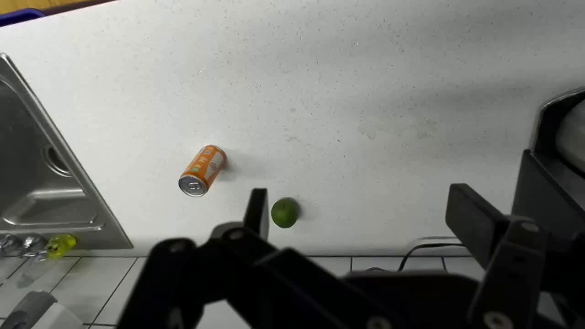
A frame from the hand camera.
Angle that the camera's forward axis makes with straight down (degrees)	36
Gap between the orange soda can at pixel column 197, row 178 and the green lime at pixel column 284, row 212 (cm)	13.4
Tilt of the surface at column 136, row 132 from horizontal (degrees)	0
